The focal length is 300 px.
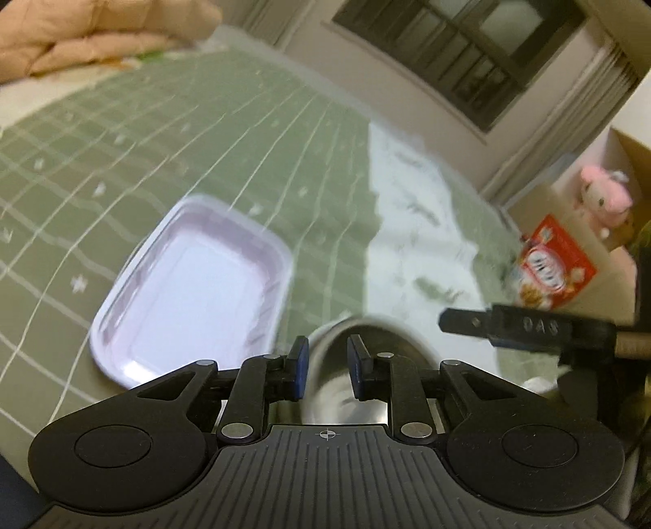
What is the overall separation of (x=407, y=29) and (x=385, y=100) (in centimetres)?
60.3

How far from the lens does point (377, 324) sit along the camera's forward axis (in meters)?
0.258

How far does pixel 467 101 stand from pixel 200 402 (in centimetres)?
243.7

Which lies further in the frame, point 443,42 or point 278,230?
point 443,42

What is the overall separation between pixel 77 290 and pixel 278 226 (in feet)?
0.755

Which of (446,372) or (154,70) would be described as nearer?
(446,372)

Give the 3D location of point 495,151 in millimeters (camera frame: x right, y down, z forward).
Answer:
(1281, -886, 1929)

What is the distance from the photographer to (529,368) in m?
0.484

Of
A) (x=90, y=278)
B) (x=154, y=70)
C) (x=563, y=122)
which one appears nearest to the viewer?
(x=90, y=278)

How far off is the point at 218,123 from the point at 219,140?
0.180 feet

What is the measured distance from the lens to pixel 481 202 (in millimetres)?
1196

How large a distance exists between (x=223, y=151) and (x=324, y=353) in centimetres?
31.5

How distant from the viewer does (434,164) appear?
102.9cm

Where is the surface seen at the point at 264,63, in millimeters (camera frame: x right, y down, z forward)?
(-199, -653, 797)

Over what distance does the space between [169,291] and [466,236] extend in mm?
747

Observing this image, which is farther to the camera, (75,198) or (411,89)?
(411,89)

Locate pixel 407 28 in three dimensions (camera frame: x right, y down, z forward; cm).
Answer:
(57.1, -170.0, 160.2)

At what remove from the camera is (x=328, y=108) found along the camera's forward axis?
0.804m

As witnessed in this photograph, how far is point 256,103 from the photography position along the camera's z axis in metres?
0.557

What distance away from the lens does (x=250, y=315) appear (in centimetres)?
25.5

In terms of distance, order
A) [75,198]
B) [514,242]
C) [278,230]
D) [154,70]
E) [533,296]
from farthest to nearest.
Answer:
[514,242] → [533,296] → [154,70] → [278,230] → [75,198]

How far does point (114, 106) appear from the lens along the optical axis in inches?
12.20

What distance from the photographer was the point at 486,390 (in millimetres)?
75
